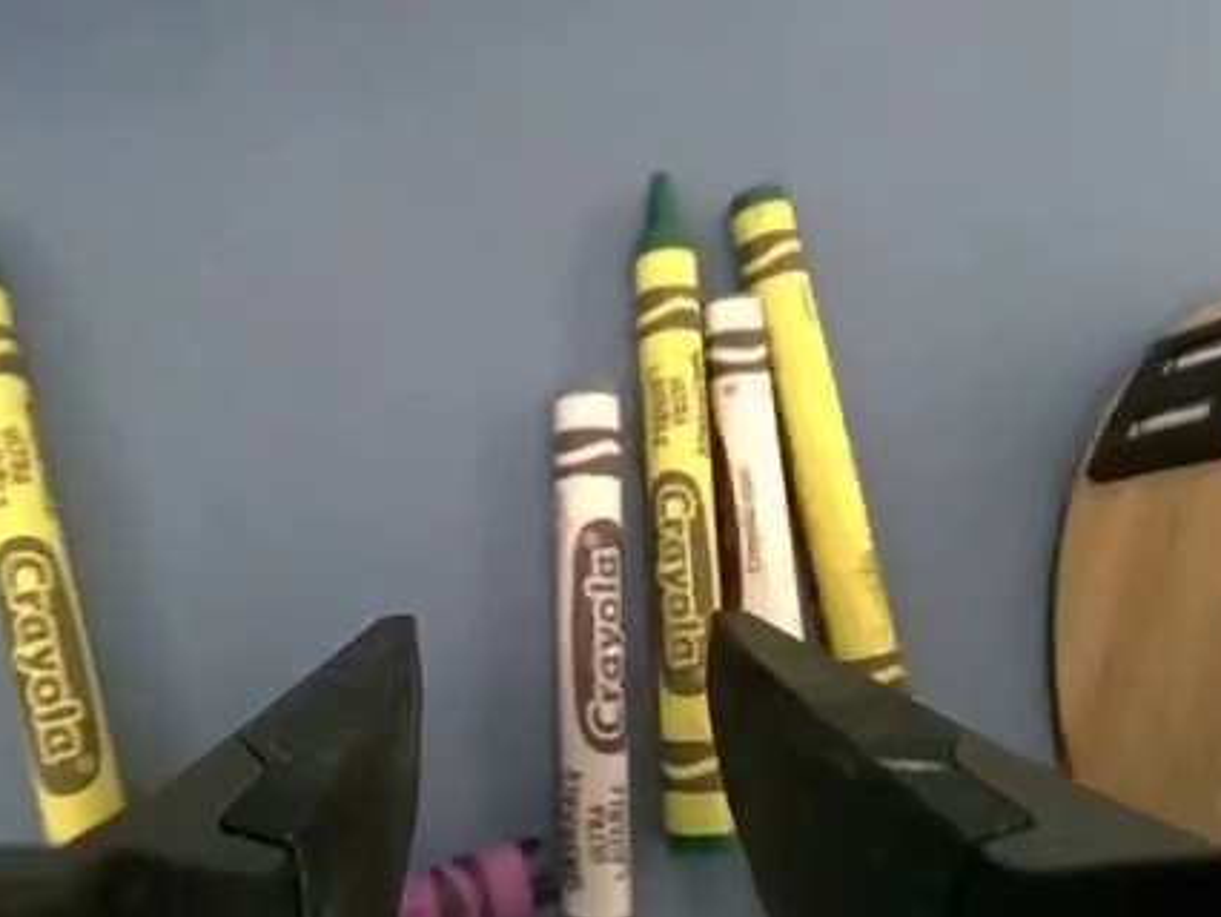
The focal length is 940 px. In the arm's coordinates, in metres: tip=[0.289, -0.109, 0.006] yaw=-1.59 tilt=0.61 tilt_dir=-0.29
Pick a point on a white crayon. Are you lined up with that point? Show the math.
White crayon: at (589, 660)
Where the gripper would land if lowered straight down: (545, 678)
Offset right in the picture ≈ 0.005 m
Offset up in the picture ≈ 0.002 m
Picture right, in the arm's axes = (cos(yaw), sin(yaw)) = (cos(-1.59), sin(-1.59)) = (-0.019, -1.000)
Picture up, in the arm's axes = (-sin(yaw), cos(yaw)) = (1.000, -0.019)
Move = offset right × picture right + offset up × picture up = 0.005 × (-0.019, -1.000) + 0.002 × (1.000, -0.019) = (0.002, -0.005) m
Goal = tip + move = (0.289, -0.109) + (0.002, -0.005) = (0.291, -0.114) m
Distance to move = √(0.002² + (-0.005)²) = 0.005 m
Lined up (within 0.02 m)? 0.005 < 0.02, so yes
